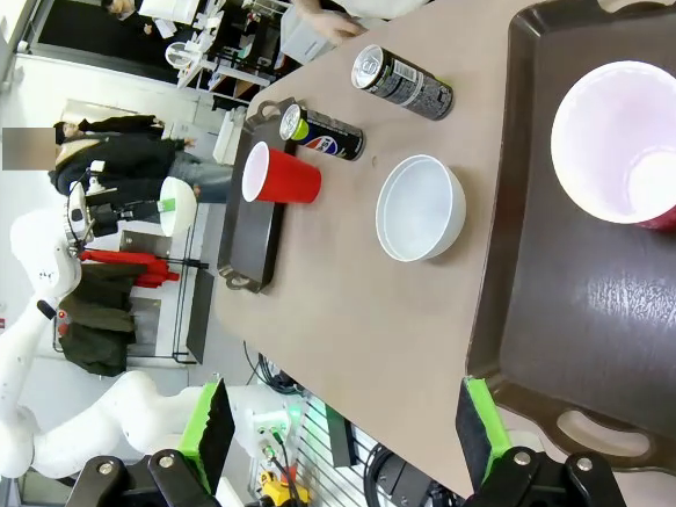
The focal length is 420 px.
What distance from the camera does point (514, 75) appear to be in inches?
14.21

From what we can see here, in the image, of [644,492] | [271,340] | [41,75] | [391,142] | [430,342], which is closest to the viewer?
[644,492]

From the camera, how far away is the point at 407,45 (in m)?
0.540

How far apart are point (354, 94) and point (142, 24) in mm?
3592

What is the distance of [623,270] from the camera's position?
0.904 ft

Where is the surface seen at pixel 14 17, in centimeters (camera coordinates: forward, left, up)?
(242.8, 277.8, 206.6)

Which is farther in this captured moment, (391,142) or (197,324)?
(197,324)

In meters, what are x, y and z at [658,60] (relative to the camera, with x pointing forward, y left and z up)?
(0.251, -0.265, 0.164)

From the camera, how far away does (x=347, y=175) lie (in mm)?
621

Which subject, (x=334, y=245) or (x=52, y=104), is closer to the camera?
(x=334, y=245)

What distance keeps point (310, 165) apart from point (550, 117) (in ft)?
1.366

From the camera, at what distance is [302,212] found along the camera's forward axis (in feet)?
2.358

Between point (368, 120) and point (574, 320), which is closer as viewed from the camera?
point (574, 320)

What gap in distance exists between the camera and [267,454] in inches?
35.39

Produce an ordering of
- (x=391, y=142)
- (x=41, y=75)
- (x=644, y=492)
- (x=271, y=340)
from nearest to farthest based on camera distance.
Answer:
1. (x=644, y=492)
2. (x=391, y=142)
3. (x=271, y=340)
4. (x=41, y=75)

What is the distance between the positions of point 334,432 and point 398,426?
348mm

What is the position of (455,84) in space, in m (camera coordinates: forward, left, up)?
(0.457, -0.137, 0.200)

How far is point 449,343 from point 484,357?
0.195 ft

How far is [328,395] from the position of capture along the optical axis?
585mm

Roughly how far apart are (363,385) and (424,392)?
0.360 ft

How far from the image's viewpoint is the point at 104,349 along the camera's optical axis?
284.8 cm

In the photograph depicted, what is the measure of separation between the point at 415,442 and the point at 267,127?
71.5 cm

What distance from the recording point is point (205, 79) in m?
3.202
